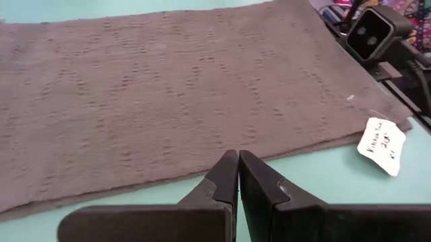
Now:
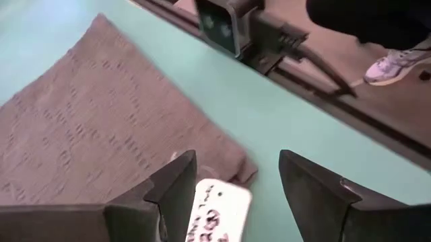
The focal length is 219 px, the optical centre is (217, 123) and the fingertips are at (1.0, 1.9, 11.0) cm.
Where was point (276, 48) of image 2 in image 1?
[398, 67]
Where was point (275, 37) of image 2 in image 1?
[405, 58]
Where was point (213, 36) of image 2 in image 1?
[352, 41]
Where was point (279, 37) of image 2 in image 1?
[408, 60]
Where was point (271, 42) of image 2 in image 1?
[398, 61]
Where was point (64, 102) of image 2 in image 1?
[256, 31]
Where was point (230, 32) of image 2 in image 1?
[376, 42]
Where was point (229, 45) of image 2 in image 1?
[365, 51]
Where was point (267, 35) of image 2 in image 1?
[397, 56]
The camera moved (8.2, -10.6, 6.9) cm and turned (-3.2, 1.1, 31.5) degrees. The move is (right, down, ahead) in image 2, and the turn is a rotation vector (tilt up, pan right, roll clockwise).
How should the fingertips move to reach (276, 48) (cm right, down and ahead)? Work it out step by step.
In image 1: (398, 67)
Lens distortion: small
Corrected for the turn = (398, 67) rotated by (3.2, -1.1, -31.5) degrees = (336, -32)
Shift in y = -32 − 48 = -80 px
Pixels from centre = -32 − 123 = -155 px
Depth = (focal length × move down − pixels from centre × move ahead) ÷ shift = (219 × (-10.6) − (-155) × 6.9) ÷ (-80) = (-2321.4 − (-1069.5)) ÷ (-80) = -1251.9 ÷ (-80) = 15.6 cm
Right of the camera = (x − centre x) × depth ÷ focal length = (276 − 217) × 15.6 ÷ 219 = 4.2 cm
Down from the camera = (y − centre y) × depth ÷ focal length = (48 − 123) × 15.6 ÷ 219 = -5.3 cm
Offset = (right, down, depth) − fingertips = (4.2, -5.3, 15.6) − (1.0, 1.9, 11.0) = (3.2, -7.2, 4.6) cm
Between the fingers? no
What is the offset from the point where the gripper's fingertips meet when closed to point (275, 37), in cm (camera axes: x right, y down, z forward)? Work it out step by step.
In image 1: (405, 58)
Lens distortion: small
Corrected for the turn = (405, 58) rotated by (3.2, -1.1, -31.5) degrees = (338, -44)
Shift in y = -44 − 37 = -81 px
Pixels from centre = -44 − 123 = -167 px
Depth = (focal length × move down − pixels from centre × move ahead) ÷ shift = (219 × (-10.6) − (-167) × 6.9) ÷ (-81) = (-2321.4 − (-1152.3)) ÷ (-81) = -1169.1 ÷ (-81) = 14.4 cm
Right of the camera = (x − centre x) × depth ÷ focal length = (275 − 217) × 14.4 ÷ 219 = 3.8 cm
Down from the camera = (y − centre y) × depth ÷ focal length = (37 − 123) × 14.4 ÷ 219 = -5.7 cm
Offset = (right, down, depth) − fingertips = (3.8, -5.7, 14.4) − (1.0, 1.9, 11.0) = (2.8, -7.6, 3.4) cm
Between the fingers? no
